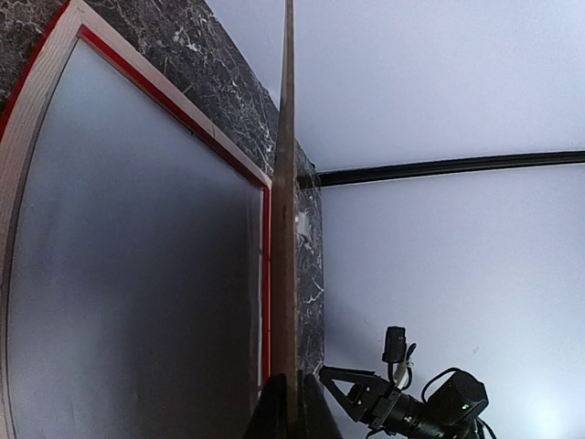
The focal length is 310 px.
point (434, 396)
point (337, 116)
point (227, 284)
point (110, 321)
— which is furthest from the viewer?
point (337, 116)

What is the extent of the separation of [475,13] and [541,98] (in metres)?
0.310

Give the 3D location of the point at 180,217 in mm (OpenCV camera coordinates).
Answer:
(-88, -3, 257)

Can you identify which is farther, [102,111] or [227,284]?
[227,284]

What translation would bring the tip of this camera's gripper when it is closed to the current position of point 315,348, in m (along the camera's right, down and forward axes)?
(0.065, 0.223, 0.547)

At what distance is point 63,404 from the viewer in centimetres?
12.3

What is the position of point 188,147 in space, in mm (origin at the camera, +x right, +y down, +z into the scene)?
(-88, -67, 274)

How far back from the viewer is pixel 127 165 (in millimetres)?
200

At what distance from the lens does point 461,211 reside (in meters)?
0.771

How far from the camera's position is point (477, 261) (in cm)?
72.1

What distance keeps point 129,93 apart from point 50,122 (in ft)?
0.248

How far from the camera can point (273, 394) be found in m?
0.076

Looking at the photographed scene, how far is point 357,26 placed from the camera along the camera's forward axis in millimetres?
386

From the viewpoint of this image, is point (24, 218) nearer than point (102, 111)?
Yes

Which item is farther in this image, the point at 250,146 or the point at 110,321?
the point at 250,146

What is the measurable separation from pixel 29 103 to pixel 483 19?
535 millimetres

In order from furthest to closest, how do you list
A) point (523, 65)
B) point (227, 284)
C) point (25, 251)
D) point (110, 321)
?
point (523, 65) → point (227, 284) → point (110, 321) → point (25, 251)

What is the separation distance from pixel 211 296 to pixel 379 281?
1.977 feet

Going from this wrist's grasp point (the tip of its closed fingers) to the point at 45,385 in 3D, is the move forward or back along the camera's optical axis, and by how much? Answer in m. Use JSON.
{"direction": "forward", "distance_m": 0.024}

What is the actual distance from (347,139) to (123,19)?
591 mm

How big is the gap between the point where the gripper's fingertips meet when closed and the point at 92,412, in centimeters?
14.2

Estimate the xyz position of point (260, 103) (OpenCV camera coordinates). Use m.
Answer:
(-0.037, -0.177, 0.454)

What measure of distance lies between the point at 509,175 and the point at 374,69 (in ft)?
1.909

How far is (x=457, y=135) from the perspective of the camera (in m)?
0.668

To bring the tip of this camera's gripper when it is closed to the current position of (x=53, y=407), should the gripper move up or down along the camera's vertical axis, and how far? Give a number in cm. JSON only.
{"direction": "down", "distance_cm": 4.7}

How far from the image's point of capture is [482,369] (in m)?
0.636

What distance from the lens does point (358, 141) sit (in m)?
0.717
